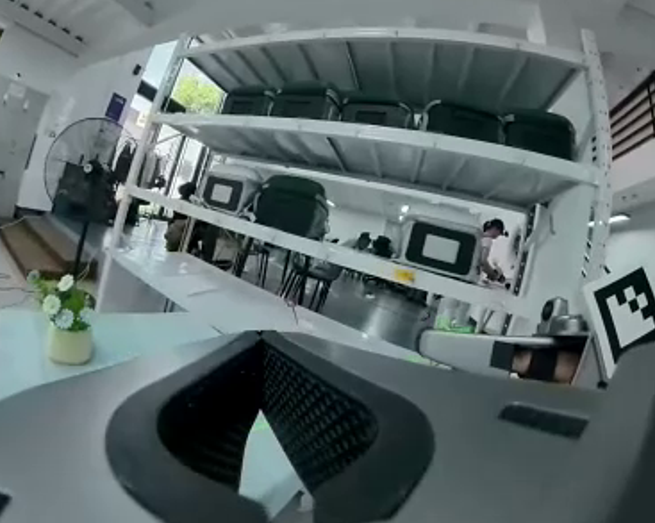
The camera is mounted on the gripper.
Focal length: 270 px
> Is the spot at (161, 131) more in the foreground than the spot at (65, 93)? True or false?
false
> Is the spot at (282, 157) more in the foreground than the spot at (331, 132)? True or false?
false
> Is the spot at (40, 206) more in the foreground than the spot at (277, 45)? True or false?
false
> Looking at this photo, what's the depth of the spot at (379, 47)? Measure in feet.
~3.0ft
> Can you measure the spot at (40, 206) to the spot at (65, 93)? Measure in feet.
~5.7ft
> How far are the spot at (161, 131) and the spot at (379, 47) from each other? Measure in feet.
~16.0ft
